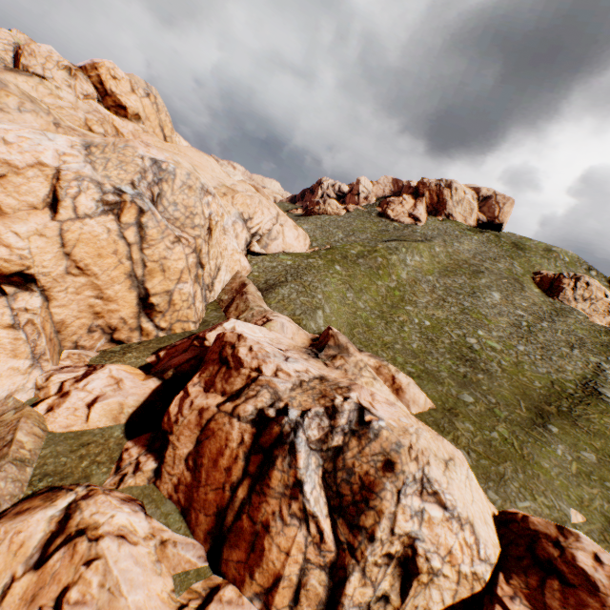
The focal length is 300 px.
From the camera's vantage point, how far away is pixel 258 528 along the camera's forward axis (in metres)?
12.1

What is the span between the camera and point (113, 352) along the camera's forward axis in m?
23.8

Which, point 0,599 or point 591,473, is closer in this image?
point 0,599

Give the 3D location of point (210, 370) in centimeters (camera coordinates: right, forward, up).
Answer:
(-575, 1848, -396)

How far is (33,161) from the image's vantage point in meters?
18.7

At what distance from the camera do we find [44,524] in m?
11.4

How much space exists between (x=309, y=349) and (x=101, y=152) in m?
22.1

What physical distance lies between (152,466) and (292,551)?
8.01 m

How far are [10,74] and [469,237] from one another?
8169 centimetres

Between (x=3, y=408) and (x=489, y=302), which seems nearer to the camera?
(x=3, y=408)

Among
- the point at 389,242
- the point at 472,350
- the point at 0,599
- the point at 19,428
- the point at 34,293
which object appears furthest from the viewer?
the point at 389,242

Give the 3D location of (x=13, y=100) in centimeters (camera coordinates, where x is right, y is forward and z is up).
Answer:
(-2309, 2419, 1621)

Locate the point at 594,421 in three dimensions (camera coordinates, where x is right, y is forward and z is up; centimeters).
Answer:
(2507, 2644, -1012)

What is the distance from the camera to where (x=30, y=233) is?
1830 cm

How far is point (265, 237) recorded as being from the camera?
153 ft

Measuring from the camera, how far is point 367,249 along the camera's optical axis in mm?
52750

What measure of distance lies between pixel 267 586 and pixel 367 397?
8581mm

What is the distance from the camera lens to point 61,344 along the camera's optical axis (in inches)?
848

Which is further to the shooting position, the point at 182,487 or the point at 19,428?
the point at 19,428

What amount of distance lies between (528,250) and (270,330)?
75775mm

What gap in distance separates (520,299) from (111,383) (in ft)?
196

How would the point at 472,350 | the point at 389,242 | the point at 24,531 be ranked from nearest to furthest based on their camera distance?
the point at 24,531 < the point at 472,350 < the point at 389,242

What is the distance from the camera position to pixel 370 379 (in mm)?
24594
